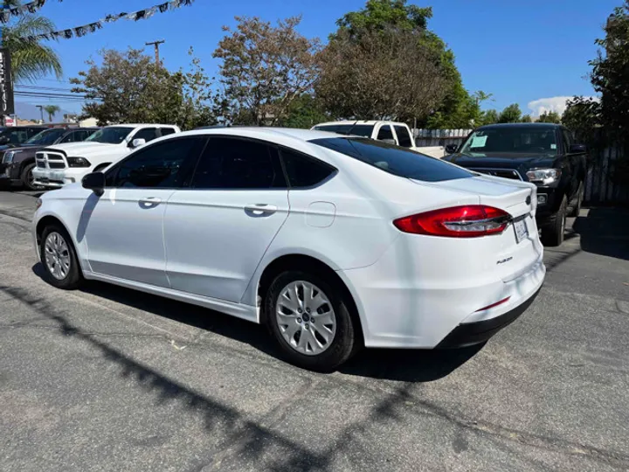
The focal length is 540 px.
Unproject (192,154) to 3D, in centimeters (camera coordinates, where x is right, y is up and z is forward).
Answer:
(-101, 68, 445)

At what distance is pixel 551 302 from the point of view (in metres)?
5.25

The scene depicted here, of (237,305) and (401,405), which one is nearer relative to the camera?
(401,405)

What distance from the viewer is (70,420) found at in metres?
3.15

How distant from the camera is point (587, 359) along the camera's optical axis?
13.0 feet

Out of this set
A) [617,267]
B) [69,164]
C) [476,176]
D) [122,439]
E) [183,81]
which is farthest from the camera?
[183,81]

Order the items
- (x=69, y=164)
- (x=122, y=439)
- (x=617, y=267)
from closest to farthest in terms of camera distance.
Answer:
(x=122, y=439)
(x=617, y=267)
(x=69, y=164)

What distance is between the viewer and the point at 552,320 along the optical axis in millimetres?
4766

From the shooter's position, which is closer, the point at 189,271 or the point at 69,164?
the point at 189,271

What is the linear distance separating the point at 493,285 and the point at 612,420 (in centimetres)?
103

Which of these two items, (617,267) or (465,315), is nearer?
(465,315)

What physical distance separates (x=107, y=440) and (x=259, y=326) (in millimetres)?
1875

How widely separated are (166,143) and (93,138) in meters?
10.6

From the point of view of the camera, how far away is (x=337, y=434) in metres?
3.00

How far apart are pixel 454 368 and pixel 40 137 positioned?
16761mm

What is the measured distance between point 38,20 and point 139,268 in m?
23.6

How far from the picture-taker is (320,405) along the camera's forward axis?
3312mm

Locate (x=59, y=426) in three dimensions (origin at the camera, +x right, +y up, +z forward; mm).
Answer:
(-1468, -1100, 3090)

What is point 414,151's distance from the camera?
15.4ft

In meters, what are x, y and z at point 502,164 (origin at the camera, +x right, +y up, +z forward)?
(2.66, 1.01, 7.59)

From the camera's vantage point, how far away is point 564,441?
2926 mm

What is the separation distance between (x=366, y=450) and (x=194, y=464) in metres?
0.90

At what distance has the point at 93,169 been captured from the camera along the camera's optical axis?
40.4 ft
